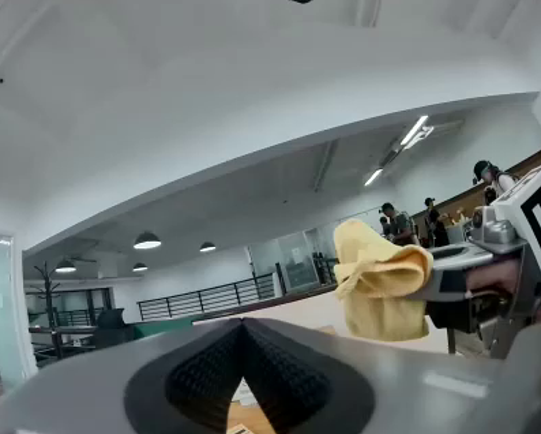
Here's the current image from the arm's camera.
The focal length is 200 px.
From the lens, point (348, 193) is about 7.43 metres away.
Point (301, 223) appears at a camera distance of 7.32 metres.
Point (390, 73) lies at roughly 1.75 metres from the camera.
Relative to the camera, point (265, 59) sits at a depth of 1.87 metres.
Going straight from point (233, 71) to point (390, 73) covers 1.62 metres.
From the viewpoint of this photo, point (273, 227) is 7.32 metres away.
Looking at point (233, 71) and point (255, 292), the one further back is point (255, 292).
